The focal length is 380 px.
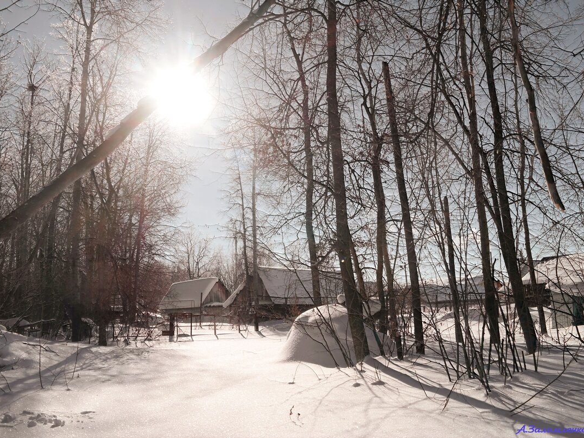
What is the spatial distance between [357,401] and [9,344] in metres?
4.13

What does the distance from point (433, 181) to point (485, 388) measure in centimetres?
137

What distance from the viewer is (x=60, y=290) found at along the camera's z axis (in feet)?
36.5

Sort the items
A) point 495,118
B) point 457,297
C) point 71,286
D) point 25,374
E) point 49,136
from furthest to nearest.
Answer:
point 49,136 → point 71,286 → point 495,118 → point 25,374 → point 457,297

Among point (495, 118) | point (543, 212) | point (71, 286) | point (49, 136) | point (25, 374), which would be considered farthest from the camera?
point (49, 136)

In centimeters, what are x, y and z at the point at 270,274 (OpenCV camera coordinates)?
(-149, 397, 2671)

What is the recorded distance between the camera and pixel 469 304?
10.6 ft

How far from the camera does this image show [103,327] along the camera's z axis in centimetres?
884

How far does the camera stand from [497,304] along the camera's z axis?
2932 mm

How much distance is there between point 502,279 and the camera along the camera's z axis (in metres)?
2.95

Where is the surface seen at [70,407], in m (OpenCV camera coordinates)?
(-1.54, 1.31, 2.63)

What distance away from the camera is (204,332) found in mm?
17387

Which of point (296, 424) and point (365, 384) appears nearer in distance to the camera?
point (296, 424)

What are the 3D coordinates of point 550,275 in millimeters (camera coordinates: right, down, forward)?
(8704, 1898, 12580)

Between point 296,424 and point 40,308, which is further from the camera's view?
point 40,308

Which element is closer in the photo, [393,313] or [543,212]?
[543,212]

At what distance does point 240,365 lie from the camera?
4.77 metres

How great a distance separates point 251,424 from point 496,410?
4.45 ft

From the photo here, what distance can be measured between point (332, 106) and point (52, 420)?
4.02 meters

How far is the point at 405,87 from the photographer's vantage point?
3544 millimetres

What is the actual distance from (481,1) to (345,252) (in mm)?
2579

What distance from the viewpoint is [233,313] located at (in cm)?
1946

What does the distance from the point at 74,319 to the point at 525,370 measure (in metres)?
9.80
